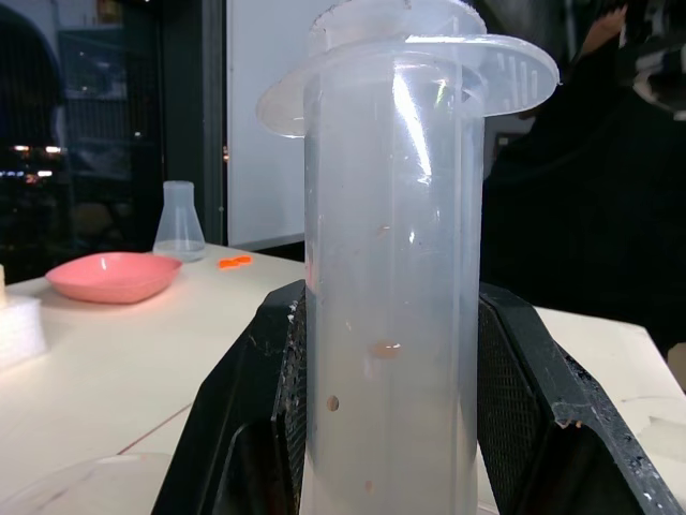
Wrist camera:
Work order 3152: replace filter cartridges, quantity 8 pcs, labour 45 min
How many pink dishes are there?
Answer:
One
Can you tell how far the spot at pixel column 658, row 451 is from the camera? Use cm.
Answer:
It's about 34.2 centimeters away.
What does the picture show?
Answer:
A gripper's black jaws hold a large translucent plastic syringe upright, with a pink dish and a conical flask on a pale table behind it.
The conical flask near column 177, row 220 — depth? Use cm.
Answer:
Roughly 75.2 centimeters.
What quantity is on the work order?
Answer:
8 pcs
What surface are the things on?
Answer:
They are on a pale, off-white tabletop.
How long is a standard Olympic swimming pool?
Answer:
50 metres
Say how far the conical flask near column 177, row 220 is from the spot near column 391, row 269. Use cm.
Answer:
Roughly 74.4 centimeters in a straight line.
